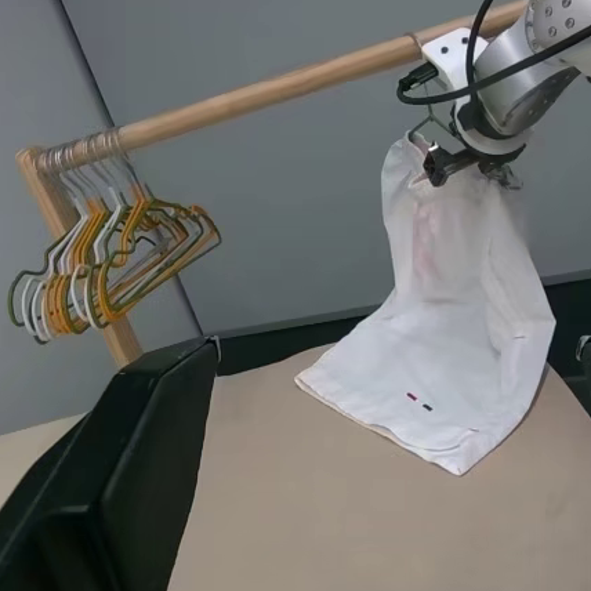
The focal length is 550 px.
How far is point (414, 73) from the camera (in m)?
0.451
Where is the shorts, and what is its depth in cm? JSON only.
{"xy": [456, 338], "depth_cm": 57.1}
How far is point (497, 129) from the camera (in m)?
0.412
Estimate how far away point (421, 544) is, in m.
0.339
